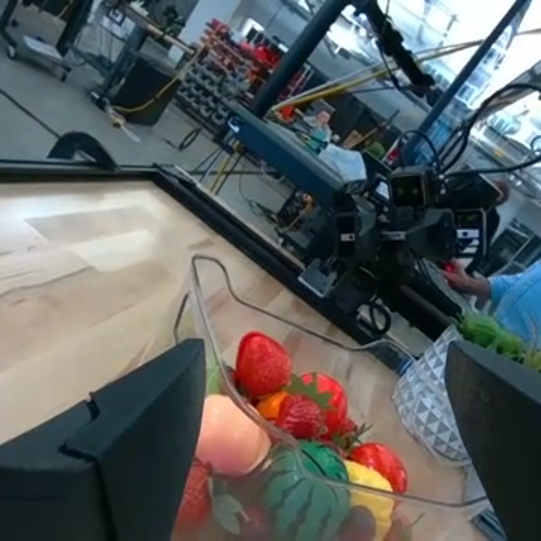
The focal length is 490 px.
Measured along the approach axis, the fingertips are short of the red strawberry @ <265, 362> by 7.6 inches.
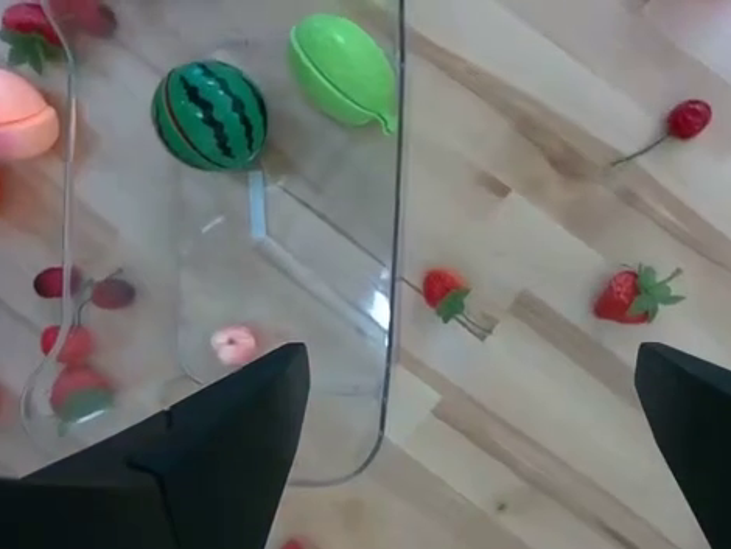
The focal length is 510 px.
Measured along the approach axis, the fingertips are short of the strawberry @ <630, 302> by 6.7 inches.
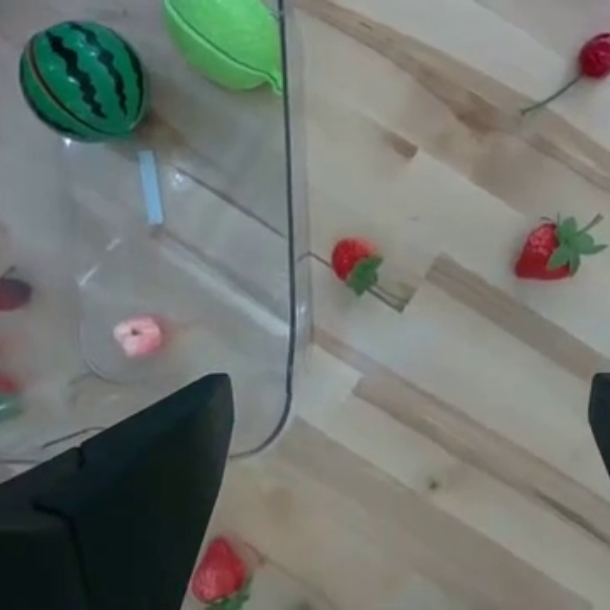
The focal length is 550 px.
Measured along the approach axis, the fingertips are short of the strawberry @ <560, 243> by 7.7 inches.
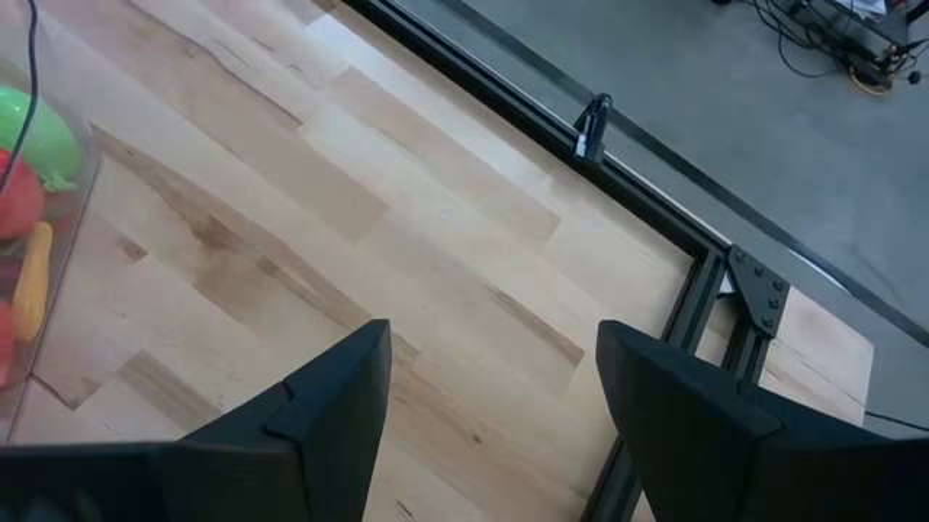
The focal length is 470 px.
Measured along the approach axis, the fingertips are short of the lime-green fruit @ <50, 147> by 8.0 inches.
